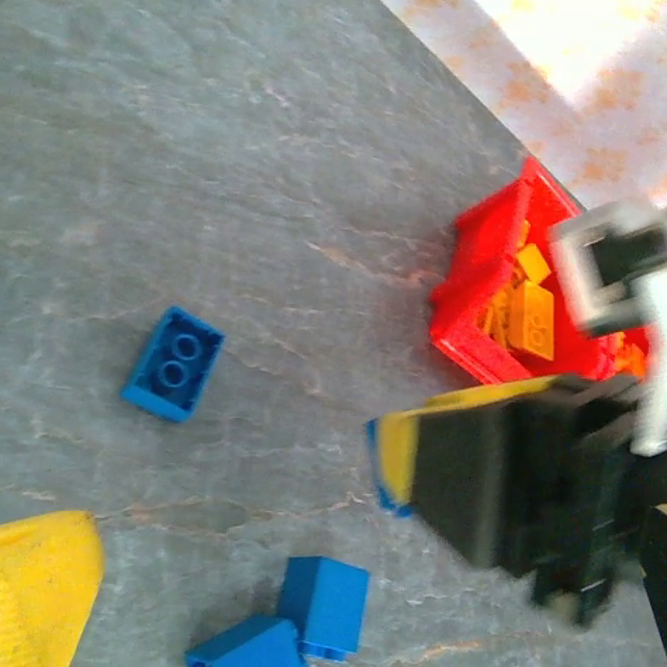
Lateral shift needed to align the end effector with the blue block at (168, 379) (inches)? Just the number. Positive means right.

-3.9

For the yellow lego block at (531, 324), what's the left/right correction for the gripper (inches)? Just the number. Count right as positive.

+5.2

How far past the fingertips, in the pointing direction, is the blue block at (168, 379) (inches)? Just the number.

6.5

Based on the hand-eye camera, up or down to aim at the blue lego at (262, 640)?

down

For the blue lego at (262, 640), what's the left/right correction for the gripper (inches)? Just the number. Use signs: + is right.

-1.8

How much does the wrist need to advance for the fingertips to be even with the yellow lego block at (531, 324) (inches)? Just the number.

13.4

